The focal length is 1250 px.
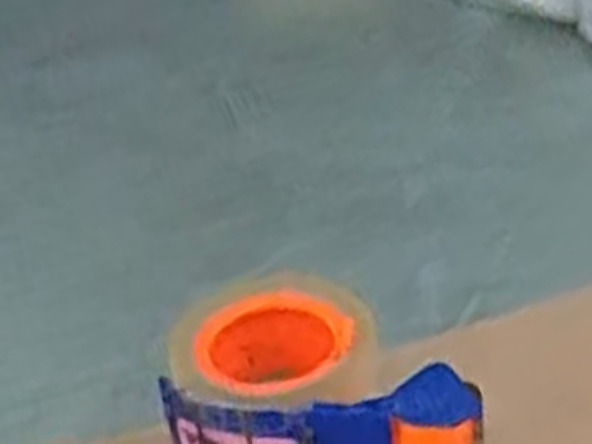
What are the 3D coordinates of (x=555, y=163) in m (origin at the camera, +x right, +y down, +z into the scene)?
(0.169, -0.038, 0.810)

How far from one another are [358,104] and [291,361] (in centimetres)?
32.3

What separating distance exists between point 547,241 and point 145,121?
38.9 centimetres

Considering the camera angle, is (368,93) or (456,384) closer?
(456,384)

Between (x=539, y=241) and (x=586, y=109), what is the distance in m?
0.148

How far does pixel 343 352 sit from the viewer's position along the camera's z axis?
60.5 cm

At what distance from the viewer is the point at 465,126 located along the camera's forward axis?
0.860 metres

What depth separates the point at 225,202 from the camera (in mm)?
866

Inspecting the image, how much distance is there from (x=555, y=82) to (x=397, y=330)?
281 millimetres

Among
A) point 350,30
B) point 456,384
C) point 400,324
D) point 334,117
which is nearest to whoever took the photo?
point 456,384

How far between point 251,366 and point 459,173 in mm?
249

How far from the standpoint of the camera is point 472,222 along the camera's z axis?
2.591 ft

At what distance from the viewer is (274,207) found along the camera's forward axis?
847 millimetres

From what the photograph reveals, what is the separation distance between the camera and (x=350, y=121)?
90.6 cm

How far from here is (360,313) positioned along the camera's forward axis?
623 mm

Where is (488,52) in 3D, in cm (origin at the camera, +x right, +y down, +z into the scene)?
(15.2, -13.4, 98.0)

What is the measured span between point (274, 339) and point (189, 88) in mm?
407

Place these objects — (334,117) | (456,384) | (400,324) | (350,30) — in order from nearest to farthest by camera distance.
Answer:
(456,384), (400,324), (334,117), (350,30)

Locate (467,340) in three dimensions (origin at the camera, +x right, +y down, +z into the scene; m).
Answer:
(0.092, 0.063, 0.671)

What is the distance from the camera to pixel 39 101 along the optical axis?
3.418ft

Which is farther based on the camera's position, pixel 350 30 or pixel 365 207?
pixel 350 30

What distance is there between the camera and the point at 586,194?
0.790m

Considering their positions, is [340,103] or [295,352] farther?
[340,103]
